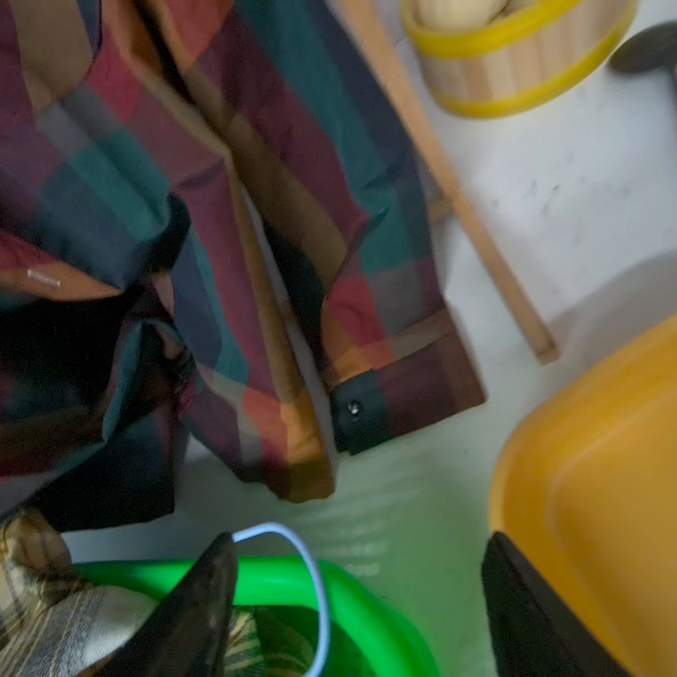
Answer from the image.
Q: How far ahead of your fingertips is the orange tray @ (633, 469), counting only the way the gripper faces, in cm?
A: Approximately 7.7 centimetres.
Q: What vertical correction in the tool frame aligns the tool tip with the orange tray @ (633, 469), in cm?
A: Move 5.0 centimetres down.
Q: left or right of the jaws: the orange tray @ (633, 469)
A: Right, no doubt.
